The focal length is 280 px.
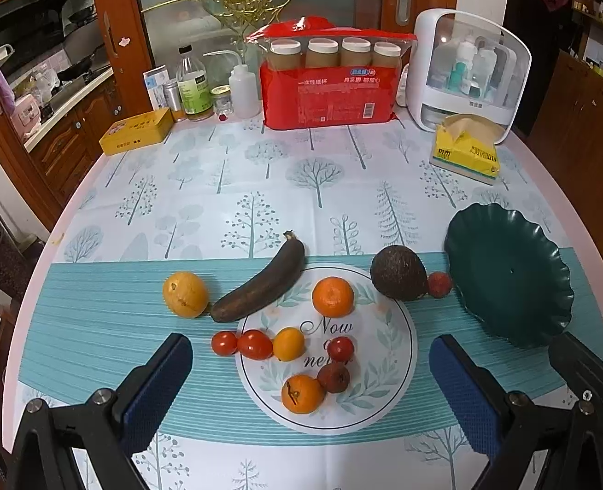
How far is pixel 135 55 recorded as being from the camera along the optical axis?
52.8 centimetres

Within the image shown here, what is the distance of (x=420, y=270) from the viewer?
29.6 centimetres

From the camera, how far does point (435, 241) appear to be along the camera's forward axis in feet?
1.228

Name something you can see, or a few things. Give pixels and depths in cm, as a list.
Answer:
- orange [185,293]: 28.5 cm
- dull reddish-brown fruit [333,377]: 24.8 cm
- mandarin [333,297]: 29.3 cm
- red cherry tomato [340,348]: 27.0 cm
- dark stem [293,392]: 23.5 cm
- small yellow-orange fruit [289,344]: 27.0 cm

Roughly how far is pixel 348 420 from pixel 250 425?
0.100 meters

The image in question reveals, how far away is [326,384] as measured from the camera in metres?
0.246

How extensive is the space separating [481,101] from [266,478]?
721 millimetres

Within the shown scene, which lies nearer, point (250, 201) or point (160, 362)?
point (160, 362)

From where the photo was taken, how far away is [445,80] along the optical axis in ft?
1.496

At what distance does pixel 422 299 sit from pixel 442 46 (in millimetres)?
493

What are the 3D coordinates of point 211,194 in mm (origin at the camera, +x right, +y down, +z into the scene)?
(-148, -84, 447)

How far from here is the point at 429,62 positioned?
432 mm

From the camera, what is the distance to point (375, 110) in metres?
0.545

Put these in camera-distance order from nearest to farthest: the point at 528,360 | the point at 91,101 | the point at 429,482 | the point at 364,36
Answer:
the point at 429,482 → the point at 528,360 → the point at 364,36 → the point at 91,101

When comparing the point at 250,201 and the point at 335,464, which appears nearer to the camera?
the point at 335,464

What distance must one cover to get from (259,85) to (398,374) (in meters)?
0.635

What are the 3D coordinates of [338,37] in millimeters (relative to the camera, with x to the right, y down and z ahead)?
(65, -384, 417)

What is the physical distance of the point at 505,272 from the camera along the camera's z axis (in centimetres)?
32.9
